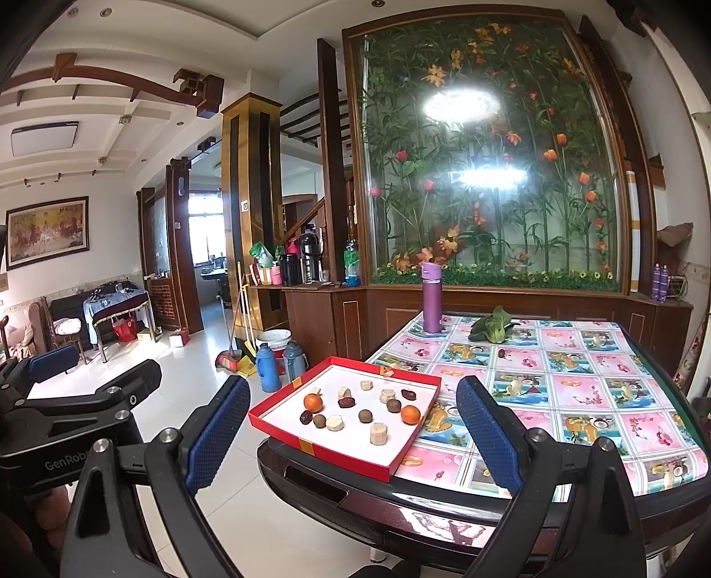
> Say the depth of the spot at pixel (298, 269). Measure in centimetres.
It's roughly 202.9 cm from the lens.
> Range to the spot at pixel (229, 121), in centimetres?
Close to 203.8 cm.
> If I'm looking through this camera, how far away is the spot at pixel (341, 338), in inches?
The spot at pixel (341, 338) sits about 74.1 in away.
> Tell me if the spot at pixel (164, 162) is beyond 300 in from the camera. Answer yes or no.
No.
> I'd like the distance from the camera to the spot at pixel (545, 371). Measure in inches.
Close to 19.7 in.
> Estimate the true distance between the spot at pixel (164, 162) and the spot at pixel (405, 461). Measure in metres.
They're about 4.408 m apart.
